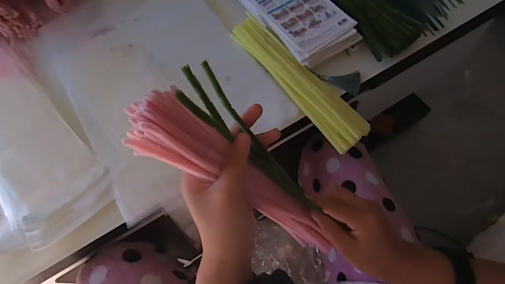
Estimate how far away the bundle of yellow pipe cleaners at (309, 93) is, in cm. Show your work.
Endpoints: (244, 20), (357, 142)
Real size ≈ 27.7 cm
Size in the image = sqrt((357 - 244)^2 + (142 - 20)^2) = 166 px
Focal length ≈ 310 px
Distance from the camera = focal length * real size / size in the image = 310 * 27.7 / 166 = 51.7 cm
